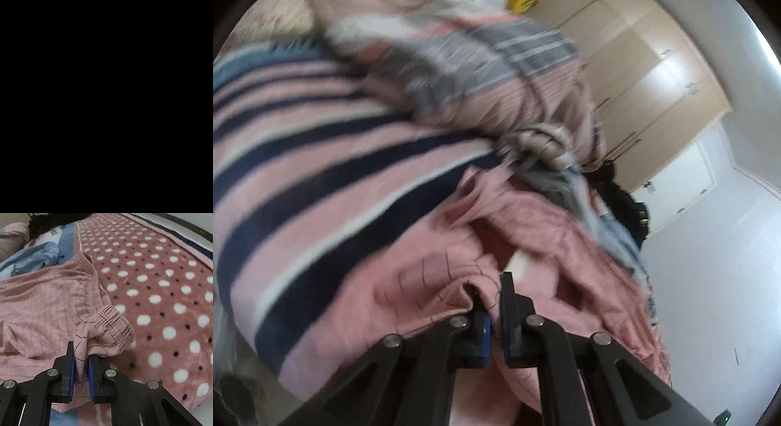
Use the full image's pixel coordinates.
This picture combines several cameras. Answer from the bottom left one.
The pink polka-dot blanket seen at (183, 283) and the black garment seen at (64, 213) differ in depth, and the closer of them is the pink polka-dot blanket.
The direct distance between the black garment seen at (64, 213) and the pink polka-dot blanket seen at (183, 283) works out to 945mm.
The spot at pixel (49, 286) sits 290mm from the camera.
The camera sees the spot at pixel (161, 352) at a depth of 172mm.
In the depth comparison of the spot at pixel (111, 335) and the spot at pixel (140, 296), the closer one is the spot at pixel (111, 335).
